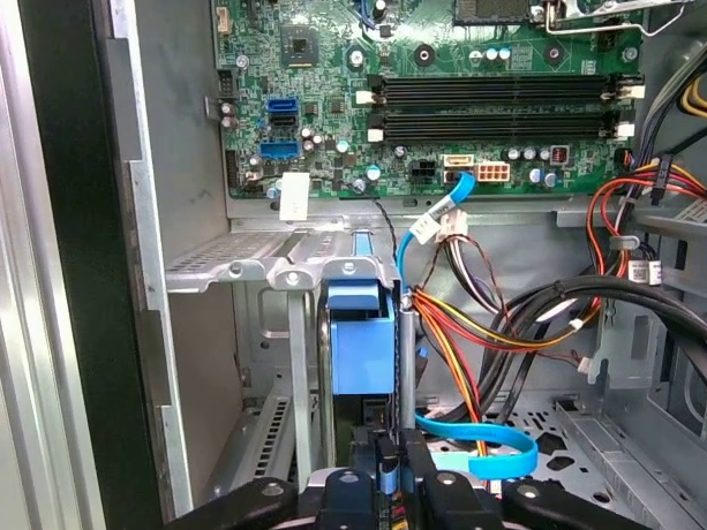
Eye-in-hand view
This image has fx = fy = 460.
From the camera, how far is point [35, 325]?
13.2 centimetres
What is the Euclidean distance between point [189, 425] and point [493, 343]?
15.4 centimetres
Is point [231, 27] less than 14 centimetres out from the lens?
no
